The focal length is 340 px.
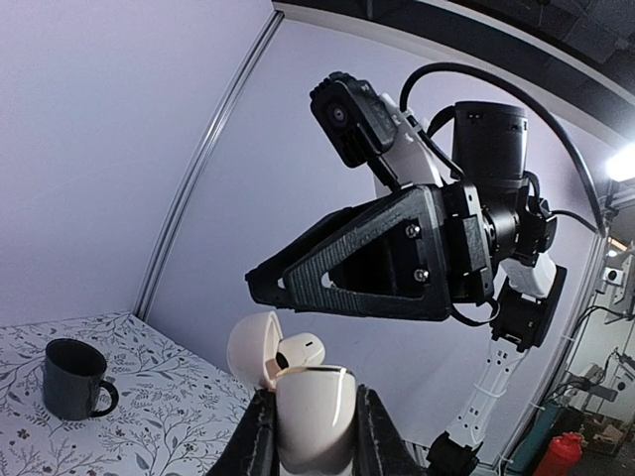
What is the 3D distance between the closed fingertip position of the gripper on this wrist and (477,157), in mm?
192

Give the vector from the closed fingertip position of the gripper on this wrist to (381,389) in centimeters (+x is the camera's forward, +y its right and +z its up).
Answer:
(62.1, 15.4, -30.7)

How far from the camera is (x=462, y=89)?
746mm

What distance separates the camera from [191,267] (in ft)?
2.661

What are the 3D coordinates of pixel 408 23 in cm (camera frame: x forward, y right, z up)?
(215.9, 70.9, 159.6)

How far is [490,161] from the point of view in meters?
0.205

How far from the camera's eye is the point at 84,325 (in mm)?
587

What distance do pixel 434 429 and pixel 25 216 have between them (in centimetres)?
95.0

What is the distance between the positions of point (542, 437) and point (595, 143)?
78.6 centimetres

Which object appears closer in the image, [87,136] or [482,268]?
[482,268]

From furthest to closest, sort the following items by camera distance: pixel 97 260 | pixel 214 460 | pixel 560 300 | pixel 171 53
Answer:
pixel 560 300 > pixel 97 260 > pixel 171 53 > pixel 214 460

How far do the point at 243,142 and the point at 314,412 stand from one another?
0.816 meters

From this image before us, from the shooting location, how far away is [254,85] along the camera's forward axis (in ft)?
2.740

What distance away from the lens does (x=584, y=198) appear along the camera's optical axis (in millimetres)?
669

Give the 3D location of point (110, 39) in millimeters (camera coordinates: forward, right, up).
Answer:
(431, -342, 326)

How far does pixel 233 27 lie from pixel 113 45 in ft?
1.195

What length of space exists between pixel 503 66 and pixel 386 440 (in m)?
2.800

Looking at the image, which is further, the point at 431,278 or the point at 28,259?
the point at 28,259

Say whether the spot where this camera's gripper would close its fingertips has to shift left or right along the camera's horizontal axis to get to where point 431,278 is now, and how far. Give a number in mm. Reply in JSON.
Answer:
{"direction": "right", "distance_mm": 54}

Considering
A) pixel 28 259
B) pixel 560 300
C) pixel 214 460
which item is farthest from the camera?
pixel 560 300

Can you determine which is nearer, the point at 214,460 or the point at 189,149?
the point at 214,460

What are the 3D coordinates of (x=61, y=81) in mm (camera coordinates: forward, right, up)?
(383, -391, 234)

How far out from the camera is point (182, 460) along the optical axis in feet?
1.233

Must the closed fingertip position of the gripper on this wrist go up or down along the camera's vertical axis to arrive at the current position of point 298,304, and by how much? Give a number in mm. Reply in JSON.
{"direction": "up", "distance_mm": 24}

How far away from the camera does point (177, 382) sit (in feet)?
1.904

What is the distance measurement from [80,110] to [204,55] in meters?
0.343

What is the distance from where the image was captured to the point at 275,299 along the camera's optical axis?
165 mm
